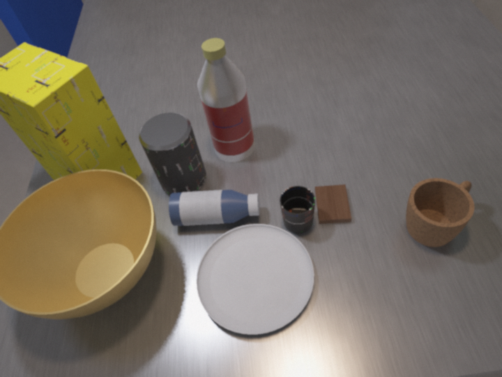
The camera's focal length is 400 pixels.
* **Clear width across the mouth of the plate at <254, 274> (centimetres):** 14.7
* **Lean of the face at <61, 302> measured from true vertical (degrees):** 41
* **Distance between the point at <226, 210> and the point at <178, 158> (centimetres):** 9.7
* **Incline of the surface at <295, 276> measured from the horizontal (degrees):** 0
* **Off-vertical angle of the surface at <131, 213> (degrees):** 35
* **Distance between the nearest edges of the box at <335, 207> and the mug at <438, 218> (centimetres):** 6.9
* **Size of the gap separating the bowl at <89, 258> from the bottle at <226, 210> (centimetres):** 3.0
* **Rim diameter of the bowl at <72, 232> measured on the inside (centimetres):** 19.0
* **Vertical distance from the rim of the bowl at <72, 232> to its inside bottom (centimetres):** 9.5
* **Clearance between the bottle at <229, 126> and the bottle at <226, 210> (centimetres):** 8.0
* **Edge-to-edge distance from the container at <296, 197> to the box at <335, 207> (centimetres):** 0.7
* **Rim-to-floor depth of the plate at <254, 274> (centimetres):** 0.9
